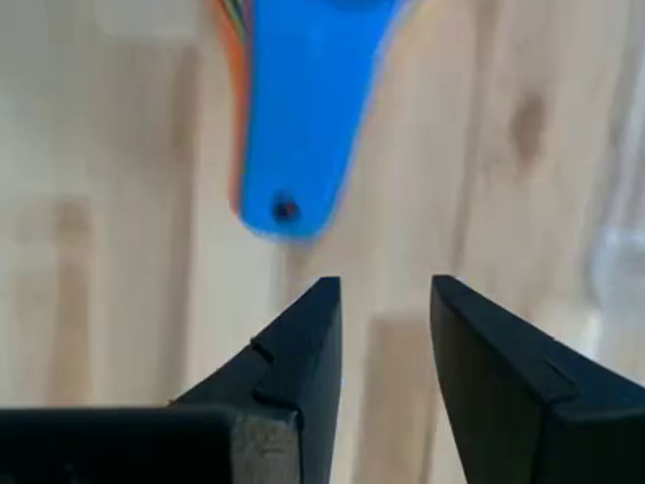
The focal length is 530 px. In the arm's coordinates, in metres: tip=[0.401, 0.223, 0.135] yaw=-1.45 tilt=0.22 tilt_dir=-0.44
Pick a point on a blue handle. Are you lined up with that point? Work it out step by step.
Blue handle: at (284, 192)
Spot straight below the gripper: (329, 197)
Gap right in the image ≈ -0.021 m
Gap up in the image ≈ 0.012 m
Image right, in the arm's axes = (cos(yaw), sin(yaw)) = (cos(-1.45), sin(-1.45)) = (0.121, -0.993)
Image up, in the arm's axes = (-sin(yaw), cos(yaw)) = (0.993, 0.121)
Move = gap right * image right + gap up * image up = -0.021 * (0.121, -0.993) + 0.012 * (0.993, 0.121) = (0.009, 0.022) m
Goal = tip + move = (0.401, 0.223) + (0.009, 0.022) = (0.410, 0.245) m
Length of the move = sqrt(0.009^2 + 0.022^2) = 0.024 m
Lined up (within 0.02 m)? 0.024 >= 0.02, so no
